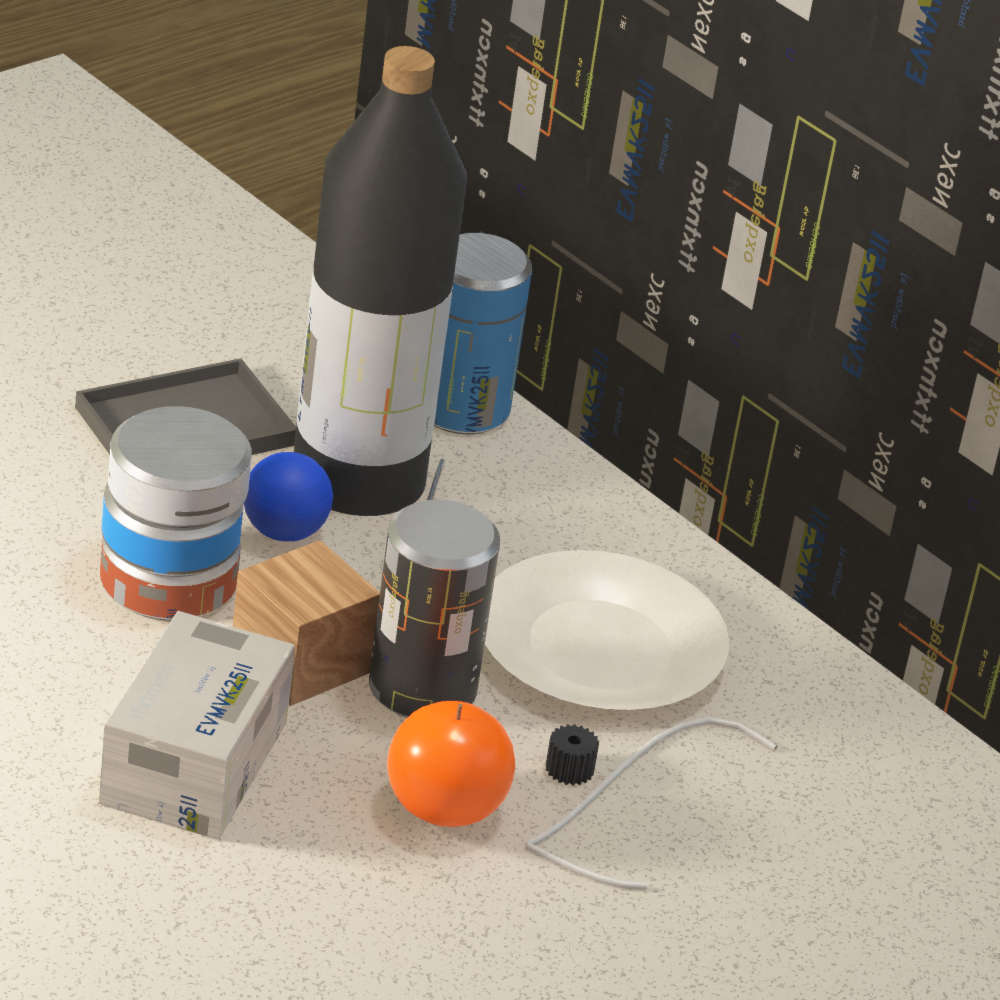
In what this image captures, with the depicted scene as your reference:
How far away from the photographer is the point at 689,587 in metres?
2.240

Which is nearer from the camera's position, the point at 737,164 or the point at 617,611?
the point at 617,611

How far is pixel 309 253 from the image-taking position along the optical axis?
8.304 ft

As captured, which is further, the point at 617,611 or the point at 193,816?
the point at 617,611

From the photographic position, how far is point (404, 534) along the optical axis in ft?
6.798

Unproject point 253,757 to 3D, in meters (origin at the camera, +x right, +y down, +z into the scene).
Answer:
(-0.142, 0.148, 2.050)

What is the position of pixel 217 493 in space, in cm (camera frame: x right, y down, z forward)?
(-16.9, -0.4, 212.6)

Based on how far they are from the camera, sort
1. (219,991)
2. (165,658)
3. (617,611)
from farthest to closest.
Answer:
(617,611) > (165,658) > (219,991)

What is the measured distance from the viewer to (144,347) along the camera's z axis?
7.909ft

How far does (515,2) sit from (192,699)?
93.8 cm

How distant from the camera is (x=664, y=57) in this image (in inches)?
105.56

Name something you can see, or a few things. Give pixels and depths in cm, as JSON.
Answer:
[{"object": "plate", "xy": [605, 630], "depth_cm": 221.5}, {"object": "cube", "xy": [311, 615], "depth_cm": 209.8}]

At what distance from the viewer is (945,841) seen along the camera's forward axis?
2.098m

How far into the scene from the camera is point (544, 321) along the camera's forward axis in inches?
113.94

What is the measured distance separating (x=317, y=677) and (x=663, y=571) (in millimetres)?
253

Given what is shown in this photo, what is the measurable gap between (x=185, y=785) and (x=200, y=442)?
0.243 meters

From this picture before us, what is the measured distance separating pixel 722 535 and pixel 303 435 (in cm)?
61.5

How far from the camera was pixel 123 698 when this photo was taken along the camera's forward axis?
6.619 feet
